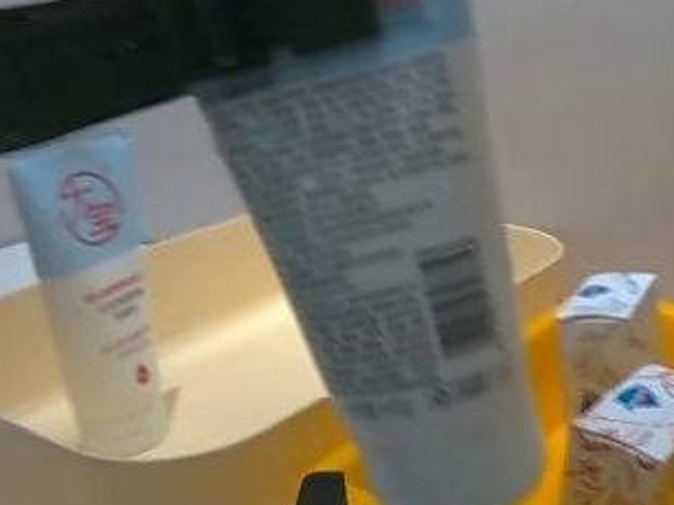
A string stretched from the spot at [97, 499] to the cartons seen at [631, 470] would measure 21.2 centimeters.
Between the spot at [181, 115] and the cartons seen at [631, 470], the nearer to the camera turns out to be the cartons seen at [631, 470].
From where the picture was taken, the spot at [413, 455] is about 20.9 centimeters away.
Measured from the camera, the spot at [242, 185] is 20.2 centimeters away.
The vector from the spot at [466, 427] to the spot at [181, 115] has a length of 63.2 centimeters.
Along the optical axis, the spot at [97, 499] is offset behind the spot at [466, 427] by 15.3 centimeters.
